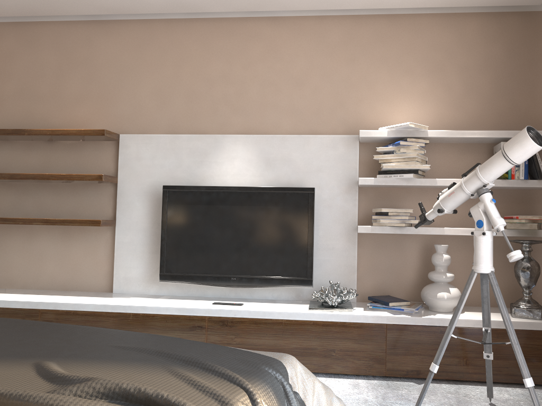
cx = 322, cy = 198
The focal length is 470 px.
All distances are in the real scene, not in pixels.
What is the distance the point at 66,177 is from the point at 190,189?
0.91m

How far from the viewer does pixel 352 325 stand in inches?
114

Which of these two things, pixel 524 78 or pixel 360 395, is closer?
pixel 360 395

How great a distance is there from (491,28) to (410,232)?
1.61m

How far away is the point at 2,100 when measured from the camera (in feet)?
12.1

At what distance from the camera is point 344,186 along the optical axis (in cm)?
335

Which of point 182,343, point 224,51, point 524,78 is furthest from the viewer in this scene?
point 224,51

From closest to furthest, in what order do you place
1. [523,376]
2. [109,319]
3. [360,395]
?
1. [523,376]
2. [360,395]
3. [109,319]

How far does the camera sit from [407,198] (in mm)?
3351

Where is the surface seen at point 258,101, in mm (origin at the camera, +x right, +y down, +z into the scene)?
(-481, -730, 3492)

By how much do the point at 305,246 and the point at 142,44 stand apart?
6.63ft

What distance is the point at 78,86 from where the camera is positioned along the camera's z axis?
3632 millimetres

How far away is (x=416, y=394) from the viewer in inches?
103

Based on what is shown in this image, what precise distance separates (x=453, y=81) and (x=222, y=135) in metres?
1.74

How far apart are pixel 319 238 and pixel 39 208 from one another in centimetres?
220

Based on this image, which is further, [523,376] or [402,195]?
[402,195]

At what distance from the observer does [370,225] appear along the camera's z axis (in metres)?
3.15

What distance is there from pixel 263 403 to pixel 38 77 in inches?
144

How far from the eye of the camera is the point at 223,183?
3440mm

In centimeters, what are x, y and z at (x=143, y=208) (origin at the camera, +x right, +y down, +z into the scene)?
(-134, 8, 349)

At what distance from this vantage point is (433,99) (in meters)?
3.37

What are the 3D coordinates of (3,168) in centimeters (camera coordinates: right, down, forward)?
(-250, -23, 366)
